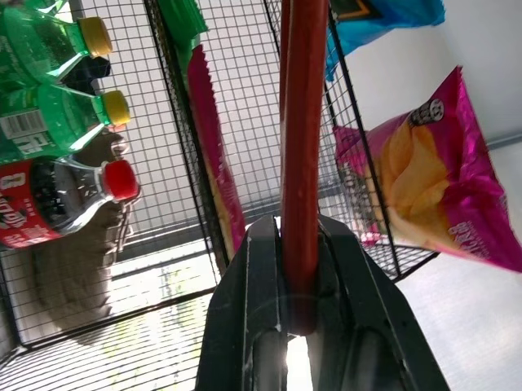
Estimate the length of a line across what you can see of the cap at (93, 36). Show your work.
Real span: about 1.9 cm
Opposite edges: (85, 39), (107, 31)
Apparent span = sqrt((107 - 85)^2 + (39 - 31)^2) = 23 px
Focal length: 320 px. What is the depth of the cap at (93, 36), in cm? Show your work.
Depth = focal length * real span / apparent span = 320 * 1.9 / 23 = 26.4 cm
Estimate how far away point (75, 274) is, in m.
0.355
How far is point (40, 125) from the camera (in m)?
0.244
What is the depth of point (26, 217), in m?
0.205
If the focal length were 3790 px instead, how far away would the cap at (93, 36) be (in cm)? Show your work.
Depth = focal length * real span / apparent span = 3790 * 1.9 / 23 = 313.1 cm
